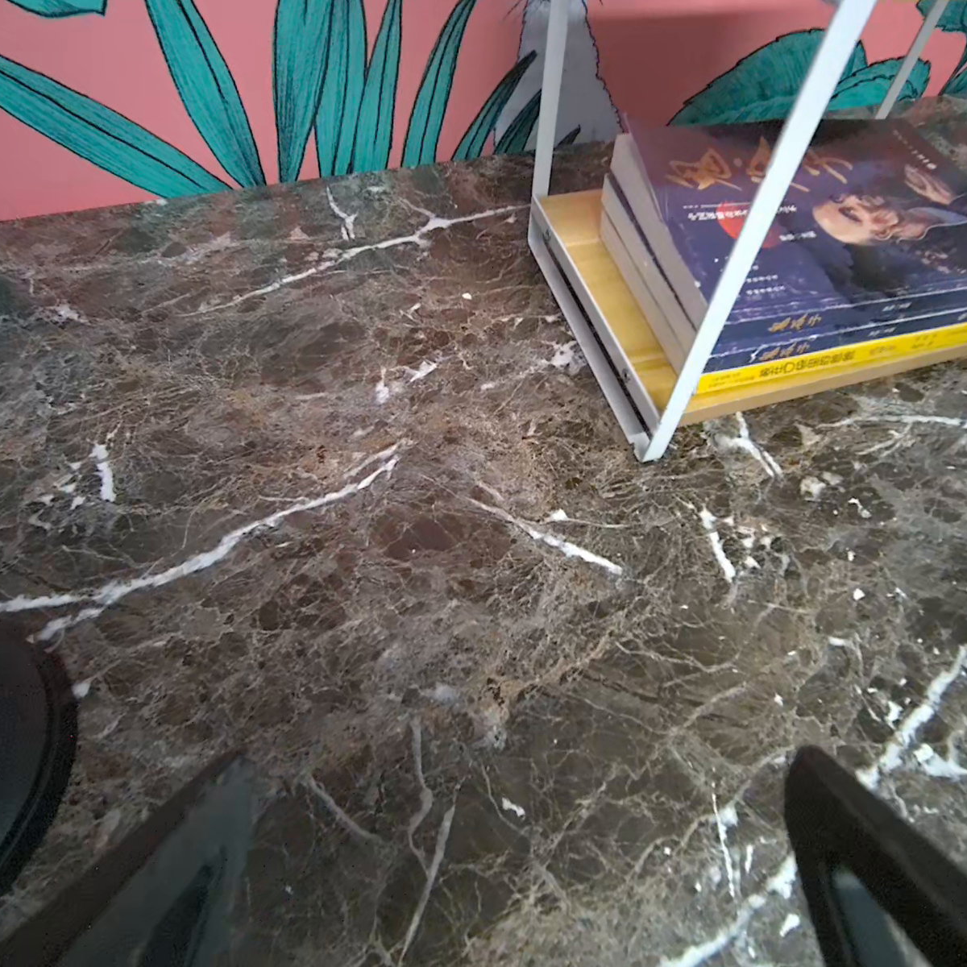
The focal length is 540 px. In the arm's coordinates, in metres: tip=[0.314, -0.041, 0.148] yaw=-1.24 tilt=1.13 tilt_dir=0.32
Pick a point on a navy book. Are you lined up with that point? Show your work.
Navy book: pixel (889, 243)
Going straight down, the gripper lands at: (500, 854)
Offset right in the image: about 0.209 m
Offset up in the image: about 0.254 m
Image right, in the arm's axes = (cos(yaw), sin(yaw)) = (cos(-1.24), sin(-1.24)) = (0.325, -0.946)
Image up, in the arm's axes = (-sin(yaw), cos(yaw)) = (0.946, 0.325)
Move = offset right * image right + offset up * image up = 0.209 * (0.325, -0.946) + 0.254 * (0.946, 0.325) = (0.308, -0.115) m
Target = tip + move = (0.314, -0.041) + (0.308, -0.115) = (0.622, -0.156) m
Distance to move = sqrt(0.308^2 + (-0.115)^2) = 0.329 m
Lined up (within 0.02 m)? 0.329 >= 0.02, so no
